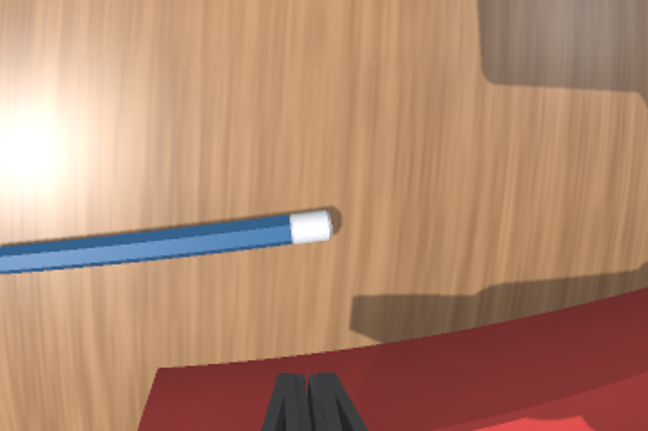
[INFO] Up/down (gripper camera) from the gripper axis to the pencil: up
[INFO] forward gripper travel left to the pencil: 4 centimetres
[INFO] the spot at x=335, y=124 fingertip range: 8 centimetres
